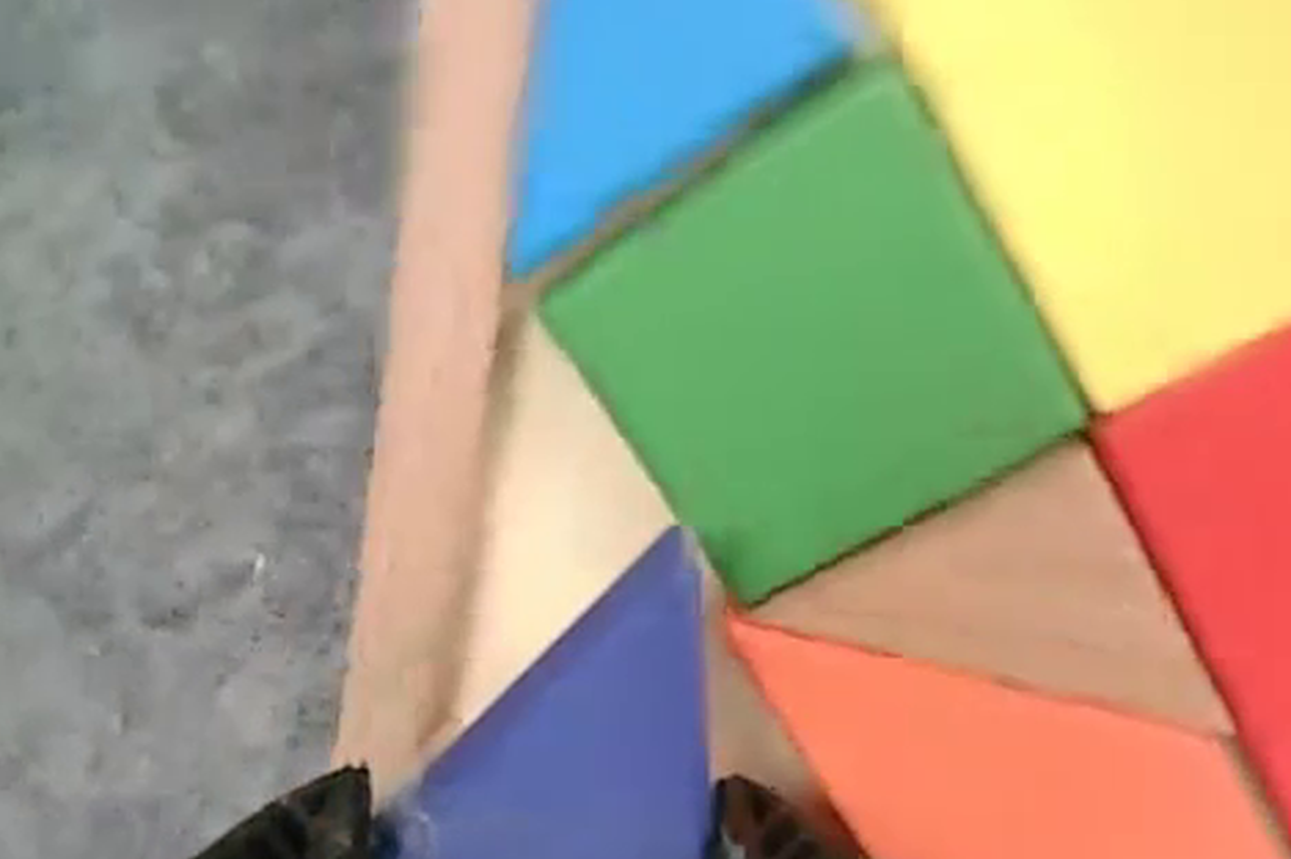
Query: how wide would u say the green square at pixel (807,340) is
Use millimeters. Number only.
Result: 35
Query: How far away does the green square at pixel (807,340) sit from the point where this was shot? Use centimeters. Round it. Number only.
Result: 11
